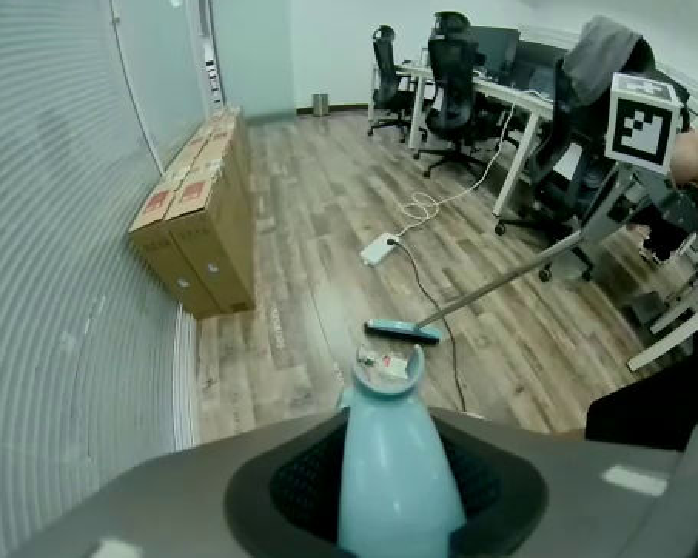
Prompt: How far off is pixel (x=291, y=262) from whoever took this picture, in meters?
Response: 1.079 m.

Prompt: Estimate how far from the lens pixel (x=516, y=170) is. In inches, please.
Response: 43.5 in.

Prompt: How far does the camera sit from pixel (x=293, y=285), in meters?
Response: 0.983 m.

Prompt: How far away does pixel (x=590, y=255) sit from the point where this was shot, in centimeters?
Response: 111.6 cm.

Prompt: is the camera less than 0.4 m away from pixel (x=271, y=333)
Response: No.

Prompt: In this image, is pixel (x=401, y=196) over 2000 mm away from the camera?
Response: No.

